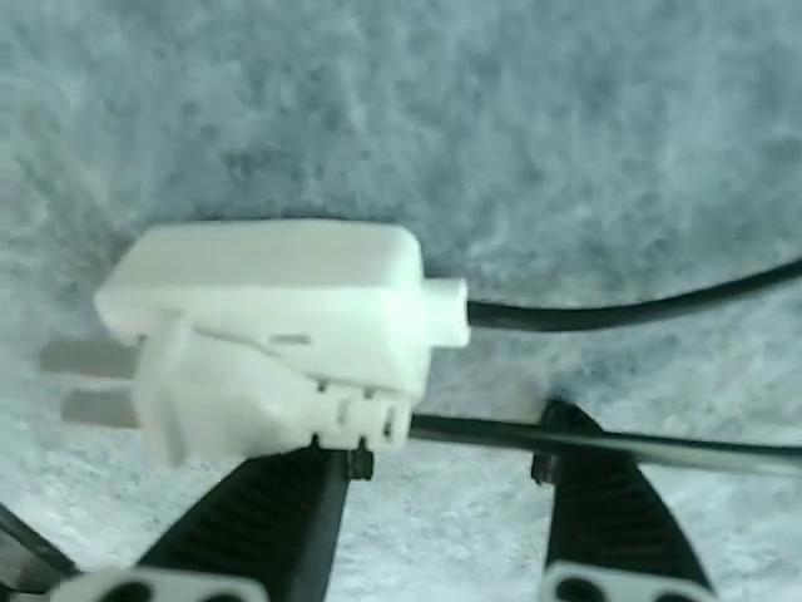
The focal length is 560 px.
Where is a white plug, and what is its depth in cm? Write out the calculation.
Pixel: (285, 332)
Endpoints: (141, 347), (466, 323)
Size in pixels = sqrt((466 - 141)^2 + (347 - 323)^2) = 326 px
True size: about 5.8 cm
Depth = focal length * true size / size in pixels = 560 * 5.8 / 326 = 10.0 cm
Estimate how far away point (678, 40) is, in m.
0.075
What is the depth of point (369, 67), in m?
0.081
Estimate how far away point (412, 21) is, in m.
0.076
